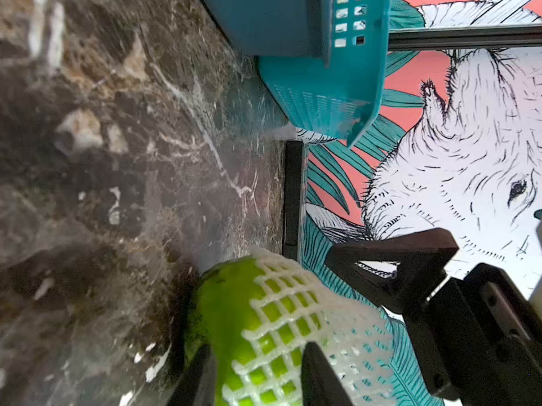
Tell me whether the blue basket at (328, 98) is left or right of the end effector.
right
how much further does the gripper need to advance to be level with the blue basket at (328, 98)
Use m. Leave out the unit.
0.211
